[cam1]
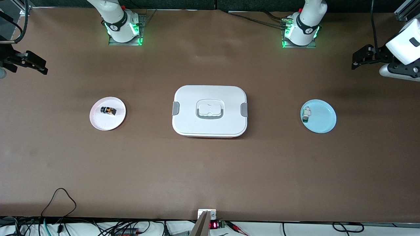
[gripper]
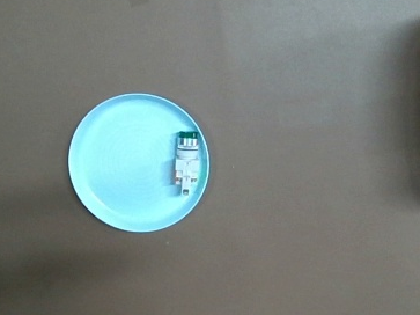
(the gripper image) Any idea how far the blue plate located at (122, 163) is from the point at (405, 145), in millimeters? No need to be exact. 380
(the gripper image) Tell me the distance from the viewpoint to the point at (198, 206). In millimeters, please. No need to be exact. 615
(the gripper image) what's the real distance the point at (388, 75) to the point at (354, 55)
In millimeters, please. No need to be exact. 52
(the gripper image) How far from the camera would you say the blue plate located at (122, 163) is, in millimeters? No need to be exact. 596
